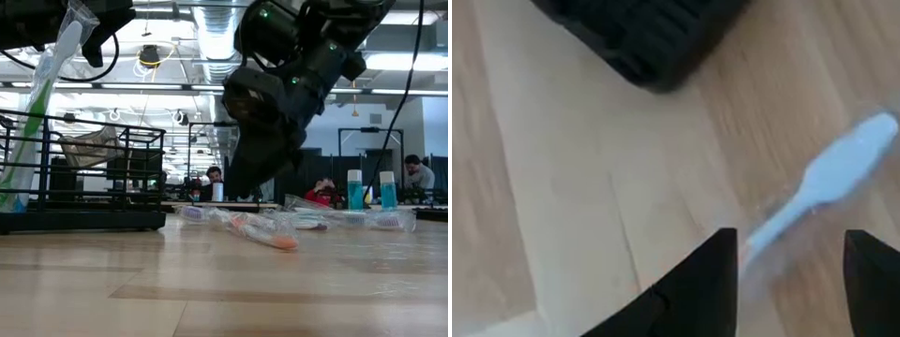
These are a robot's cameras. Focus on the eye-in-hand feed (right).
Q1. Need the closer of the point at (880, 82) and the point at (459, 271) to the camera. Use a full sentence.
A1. Between the point at (459, 271) and the point at (880, 82), the nearer to the camera turns out to be the point at (880, 82).

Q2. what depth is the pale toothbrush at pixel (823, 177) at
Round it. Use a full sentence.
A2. The distance from the camera to the pale toothbrush at pixel (823, 177) is 0.13 metres.

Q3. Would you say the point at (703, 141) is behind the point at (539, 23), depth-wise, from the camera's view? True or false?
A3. false

